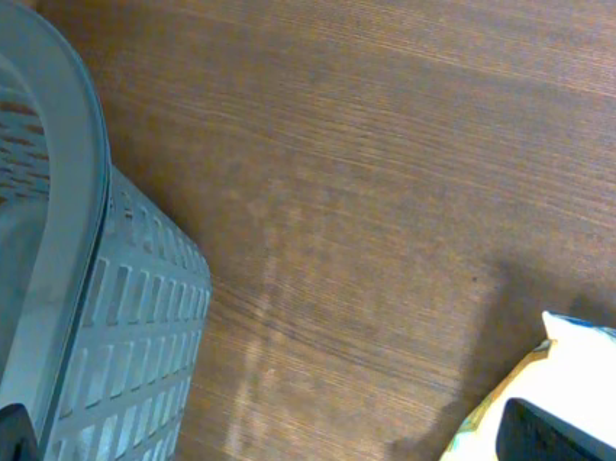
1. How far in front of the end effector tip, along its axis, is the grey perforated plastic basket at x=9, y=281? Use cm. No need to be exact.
It's 31cm.
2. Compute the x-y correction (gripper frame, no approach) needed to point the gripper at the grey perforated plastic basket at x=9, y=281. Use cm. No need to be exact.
The gripper should go 24cm to the left and 14cm down.
